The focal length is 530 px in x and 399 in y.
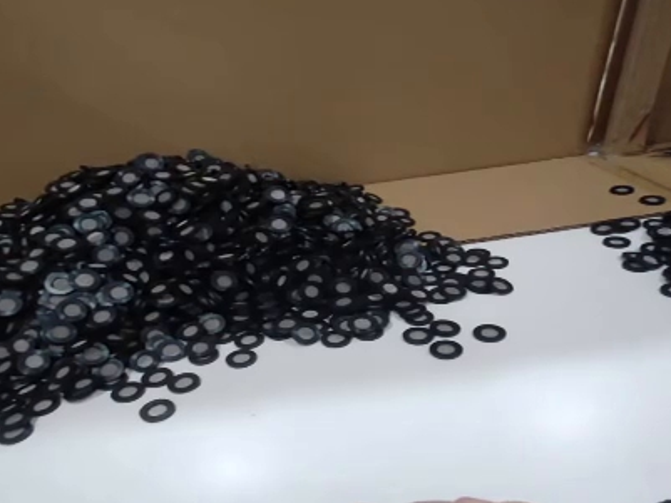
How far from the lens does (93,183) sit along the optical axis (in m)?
0.40

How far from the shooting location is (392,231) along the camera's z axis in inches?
15.99

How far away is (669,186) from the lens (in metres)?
0.48

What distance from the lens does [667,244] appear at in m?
0.38

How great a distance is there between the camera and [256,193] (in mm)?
417

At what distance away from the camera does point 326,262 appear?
0.37 meters
